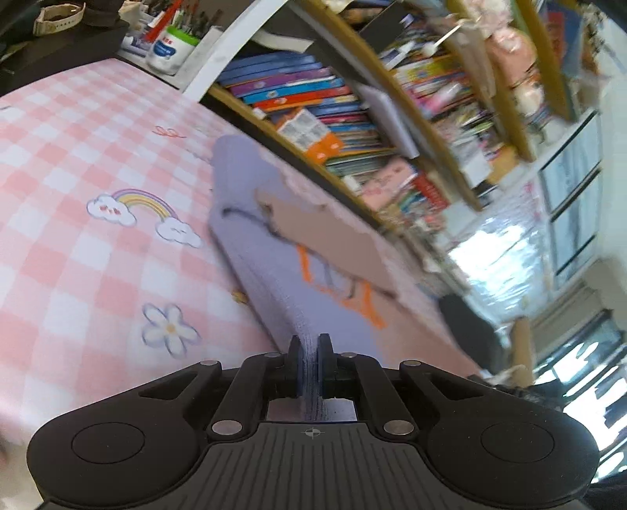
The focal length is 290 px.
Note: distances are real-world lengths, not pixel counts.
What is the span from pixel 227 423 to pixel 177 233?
20.0 centimetres

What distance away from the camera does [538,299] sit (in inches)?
99.67

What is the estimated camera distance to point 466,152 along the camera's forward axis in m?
0.727

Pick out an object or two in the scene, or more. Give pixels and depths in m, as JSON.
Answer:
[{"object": "flower", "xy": [171, 328], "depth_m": 0.164}, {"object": "light purple garment", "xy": [251, 235], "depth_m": 0.289}, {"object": "pink checked tablecloth", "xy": [78, 165], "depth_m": 0.173}]

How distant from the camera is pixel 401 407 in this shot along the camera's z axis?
0.067 m

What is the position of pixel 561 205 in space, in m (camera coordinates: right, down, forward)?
(1.762, -0.464, 1.485)

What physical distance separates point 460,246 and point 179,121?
39.50 inches

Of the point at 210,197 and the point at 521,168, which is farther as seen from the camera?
the point at 521,168

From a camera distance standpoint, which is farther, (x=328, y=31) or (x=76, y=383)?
(x=328, y=31)

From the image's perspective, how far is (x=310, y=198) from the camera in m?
0.589

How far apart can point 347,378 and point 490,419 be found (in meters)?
0.050

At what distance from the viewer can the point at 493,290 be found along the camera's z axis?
2060 millimetres

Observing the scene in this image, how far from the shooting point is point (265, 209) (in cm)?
34.7

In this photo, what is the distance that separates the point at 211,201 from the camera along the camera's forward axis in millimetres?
297

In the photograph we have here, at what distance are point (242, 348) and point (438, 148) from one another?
0.808 m

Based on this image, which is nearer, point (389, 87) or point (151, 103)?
point (151, 103)

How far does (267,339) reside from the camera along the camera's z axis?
22.3 cm

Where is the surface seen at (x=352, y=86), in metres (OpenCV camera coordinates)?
(0.099, -0.477, 0.645)
